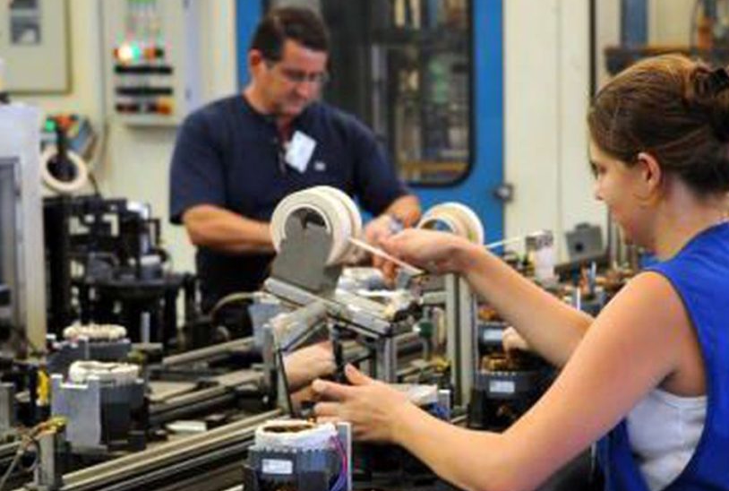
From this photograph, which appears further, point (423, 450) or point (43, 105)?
point (43, 105)

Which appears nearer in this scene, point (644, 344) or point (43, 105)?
point (644, 344)

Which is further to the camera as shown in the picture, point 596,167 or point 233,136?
point 233,136

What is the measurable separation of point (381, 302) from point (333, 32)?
3.96 m

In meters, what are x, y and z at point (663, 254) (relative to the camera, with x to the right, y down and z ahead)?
(0.34, 0.01, 2.56)

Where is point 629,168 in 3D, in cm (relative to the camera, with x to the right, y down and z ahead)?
(29, -8, 249)

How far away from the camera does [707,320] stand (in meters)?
2.42

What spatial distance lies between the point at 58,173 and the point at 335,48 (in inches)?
74.6

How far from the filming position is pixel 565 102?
21.1ft

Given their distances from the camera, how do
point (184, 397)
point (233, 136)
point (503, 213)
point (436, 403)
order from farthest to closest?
point (503, 213) → point (233, 136) → point (184, 397) → point (436, 403)

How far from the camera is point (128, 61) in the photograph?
7423mm

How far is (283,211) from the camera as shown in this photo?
3.08m

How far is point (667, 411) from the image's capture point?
247cm

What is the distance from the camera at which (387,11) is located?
6852mm

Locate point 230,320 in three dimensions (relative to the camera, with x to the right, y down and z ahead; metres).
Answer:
(-0.28, 0.16, 4.74)

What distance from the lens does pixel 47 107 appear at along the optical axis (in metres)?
7.60

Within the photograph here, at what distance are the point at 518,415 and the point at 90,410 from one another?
1.94 feet

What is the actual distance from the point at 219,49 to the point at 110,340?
3.79m

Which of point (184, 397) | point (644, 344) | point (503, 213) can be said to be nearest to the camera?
point (644, 344)

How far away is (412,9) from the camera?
6.81m

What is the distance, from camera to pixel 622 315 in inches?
93.9

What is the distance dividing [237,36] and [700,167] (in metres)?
4.70

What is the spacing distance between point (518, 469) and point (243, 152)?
119 inches
